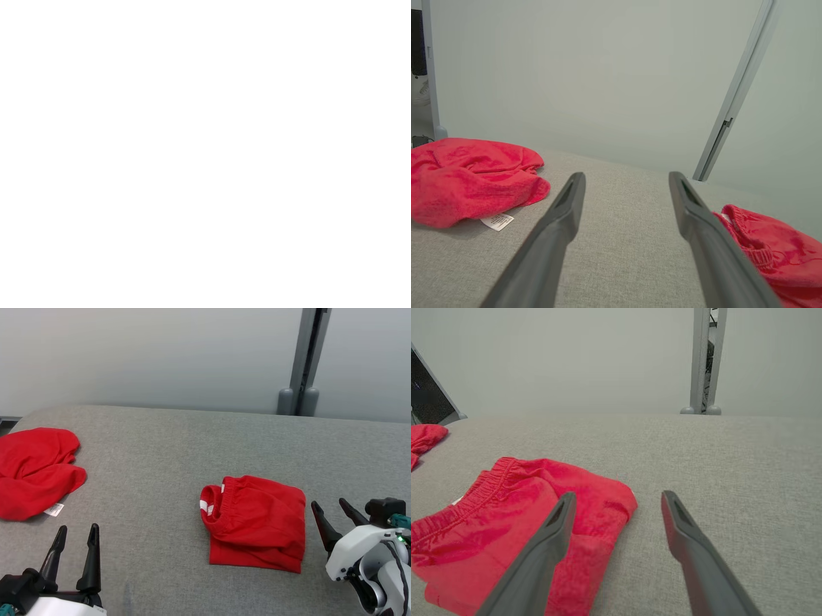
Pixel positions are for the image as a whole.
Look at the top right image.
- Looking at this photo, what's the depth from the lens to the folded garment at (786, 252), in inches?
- 9.3 in
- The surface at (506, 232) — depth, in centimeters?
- 25.6 cm
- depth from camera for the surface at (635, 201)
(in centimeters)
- 35.9 cm
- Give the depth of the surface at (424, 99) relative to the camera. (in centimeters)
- 150.8 cm
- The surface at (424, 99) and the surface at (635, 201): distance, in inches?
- 73.0 in
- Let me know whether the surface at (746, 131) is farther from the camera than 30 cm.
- yes
